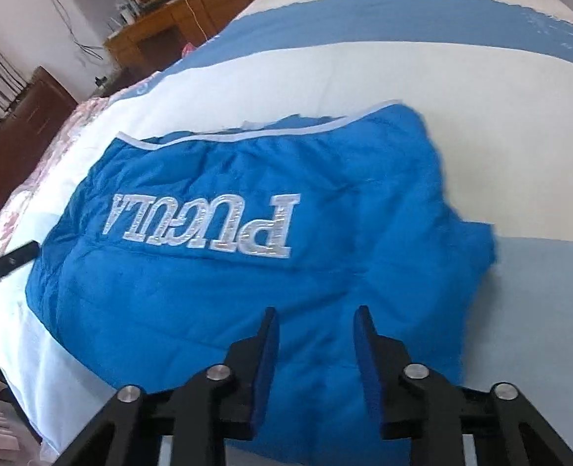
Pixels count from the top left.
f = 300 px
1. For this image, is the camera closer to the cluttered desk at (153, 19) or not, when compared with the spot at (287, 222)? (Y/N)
N
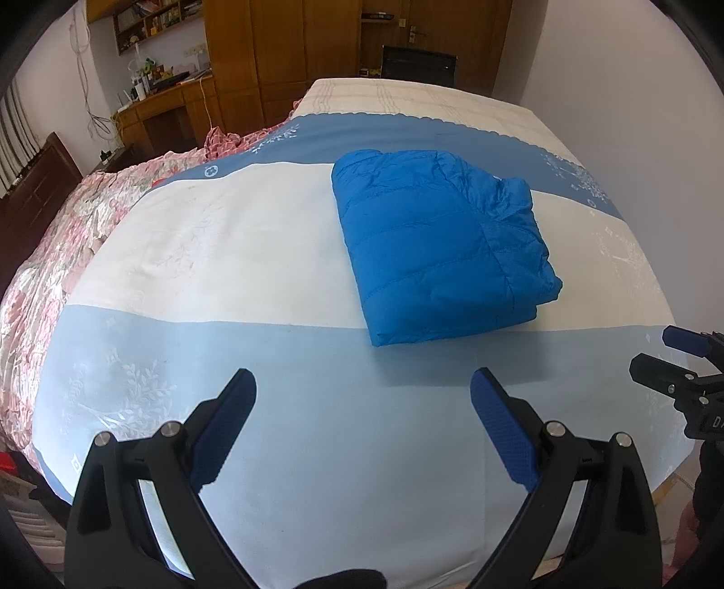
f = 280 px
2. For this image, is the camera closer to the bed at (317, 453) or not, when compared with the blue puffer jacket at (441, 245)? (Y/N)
Y
